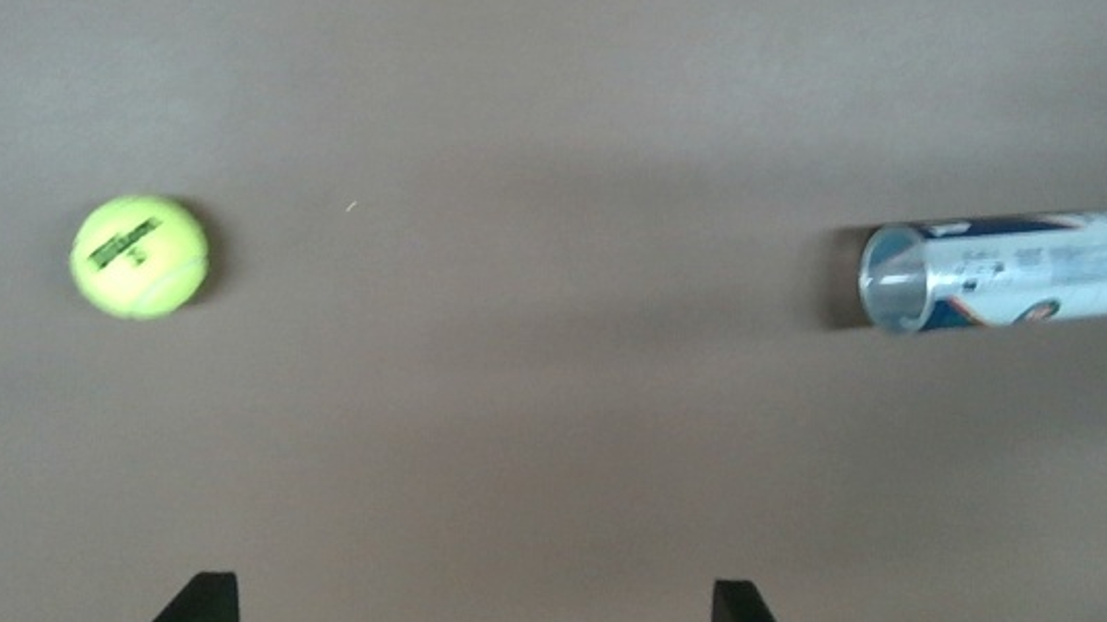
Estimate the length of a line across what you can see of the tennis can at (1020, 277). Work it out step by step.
Real span ≈ 7.1 cm
Opposite edges: (1016, 215), (1024, 319)
Apparent span = √((1024 - 1016)² + (319 - 215)²) = 104 px
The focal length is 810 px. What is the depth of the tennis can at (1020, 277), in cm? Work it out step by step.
Depth = focal length · real span / apparent span = 810 · 7.1 / 104 = 55.3 cm
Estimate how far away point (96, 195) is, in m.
0.48
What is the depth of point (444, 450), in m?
0.56
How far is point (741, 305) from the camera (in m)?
0.57
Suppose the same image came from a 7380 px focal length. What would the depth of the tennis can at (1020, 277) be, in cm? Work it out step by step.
Depth = focal length · real span / apparent span = 7380 · 7.1 / 104 = 503.8 cm
